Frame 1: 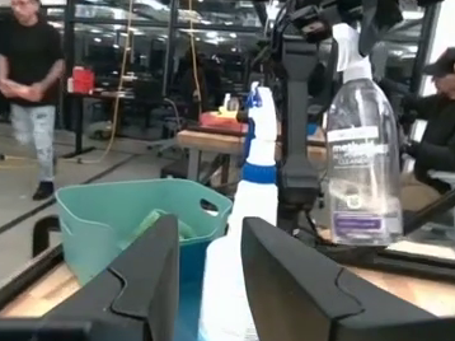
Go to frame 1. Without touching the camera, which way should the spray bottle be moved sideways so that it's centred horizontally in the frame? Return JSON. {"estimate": "left"}
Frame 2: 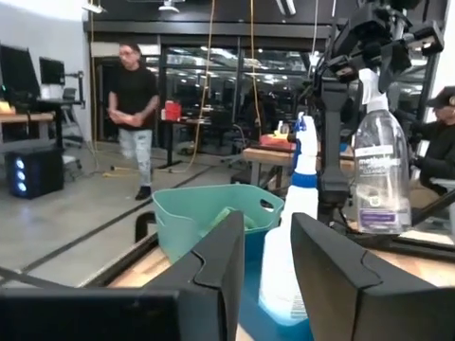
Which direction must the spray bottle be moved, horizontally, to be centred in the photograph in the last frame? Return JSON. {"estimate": "left"}
